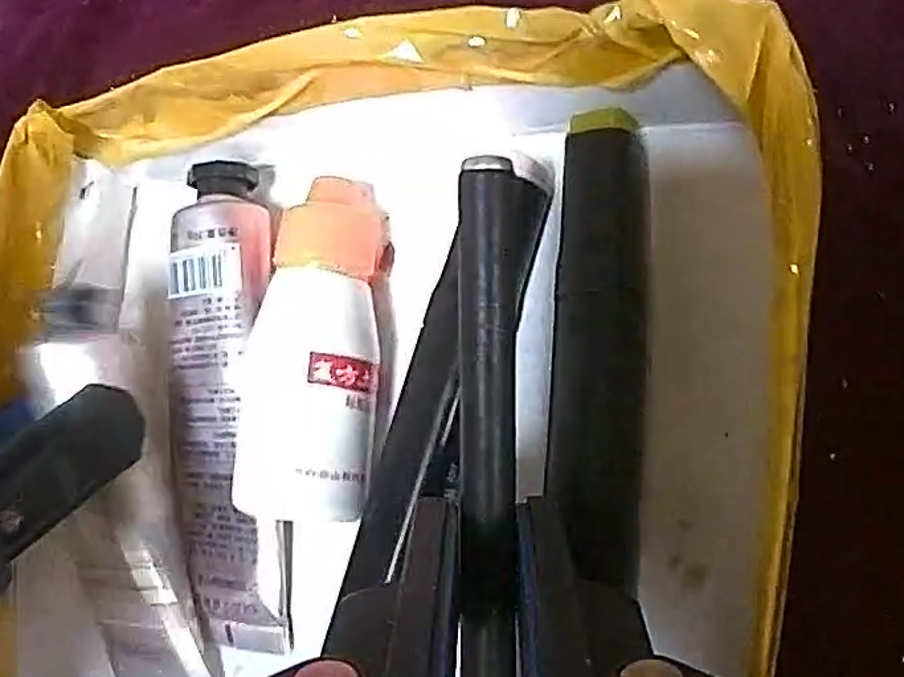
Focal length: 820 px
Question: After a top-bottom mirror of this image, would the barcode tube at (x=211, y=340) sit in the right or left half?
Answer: Left.

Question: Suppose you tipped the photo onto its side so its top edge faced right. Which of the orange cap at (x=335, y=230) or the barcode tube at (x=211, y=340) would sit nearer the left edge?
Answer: The barcode tube.

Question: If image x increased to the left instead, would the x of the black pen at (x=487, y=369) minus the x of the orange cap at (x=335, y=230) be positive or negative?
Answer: Negative.

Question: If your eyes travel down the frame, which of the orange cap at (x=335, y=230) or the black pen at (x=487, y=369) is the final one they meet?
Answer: The black pen.

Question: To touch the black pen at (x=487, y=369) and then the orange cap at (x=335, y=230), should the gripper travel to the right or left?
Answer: Left.

